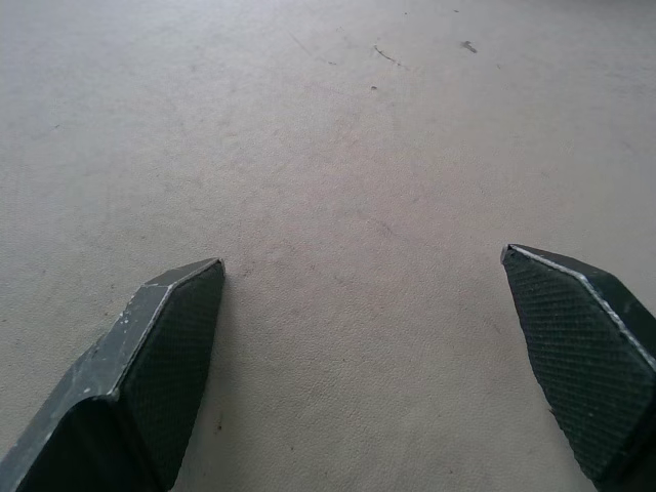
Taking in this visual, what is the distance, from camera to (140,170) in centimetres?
12.0

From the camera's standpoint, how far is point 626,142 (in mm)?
147

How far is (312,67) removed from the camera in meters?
0.157

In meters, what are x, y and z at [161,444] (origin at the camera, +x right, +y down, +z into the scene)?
(-0.027, 0.032, 0.065)

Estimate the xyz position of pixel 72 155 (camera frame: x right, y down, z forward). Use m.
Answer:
(-0.077, -0.028, 0.122)

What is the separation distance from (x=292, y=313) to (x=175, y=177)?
0.056 metres

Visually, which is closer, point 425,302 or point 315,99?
point 425,302

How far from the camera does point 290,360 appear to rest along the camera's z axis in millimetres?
93

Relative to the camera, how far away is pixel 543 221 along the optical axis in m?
0.122

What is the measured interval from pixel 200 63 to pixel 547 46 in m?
0.150

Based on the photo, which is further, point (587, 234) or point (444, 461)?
point (587, 234)

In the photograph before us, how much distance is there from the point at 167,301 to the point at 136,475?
1.08 inches

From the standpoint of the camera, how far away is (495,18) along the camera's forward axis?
18.9 centimetres

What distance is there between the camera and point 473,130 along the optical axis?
14.5 centimetres

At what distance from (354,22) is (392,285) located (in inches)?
5.21

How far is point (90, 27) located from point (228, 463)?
0.171 m

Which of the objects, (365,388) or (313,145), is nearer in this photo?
(365,388)

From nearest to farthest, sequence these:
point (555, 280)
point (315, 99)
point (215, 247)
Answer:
point (555, 280), point (215, 247), point (315, 99)

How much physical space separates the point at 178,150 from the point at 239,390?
0.076 meters

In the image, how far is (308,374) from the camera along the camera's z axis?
9.3cm

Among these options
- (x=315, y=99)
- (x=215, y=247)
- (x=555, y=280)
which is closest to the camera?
(x=555, y=280)

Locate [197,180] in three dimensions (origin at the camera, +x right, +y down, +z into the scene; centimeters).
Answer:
(-3.8, -2.0, 12.0)

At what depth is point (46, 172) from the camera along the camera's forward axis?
0.384 ft
